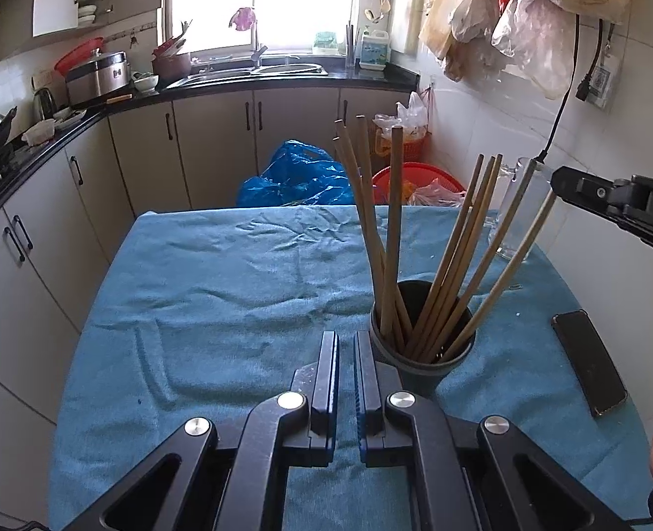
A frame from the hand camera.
The depth of the surface at x=99, y=252 is 108 cm.
Relative to the camera, the surface at x=110, y=133 sits at a depth of 107 cm.
When the surface at x=190, y=162 and the surface at x=436, y=343 are compared by distance to the camera, the closer is the surface at x=436, y=343.
The picture puts the surface at x=131, y=154 at a depth of 117 cm.
The actual distance between the surface at x=436, y=343 and the surface at x=131, y=154 is close to 152 cm.
The distance between the camera and the surface at x=538, y=46 comes out to 38 cm.
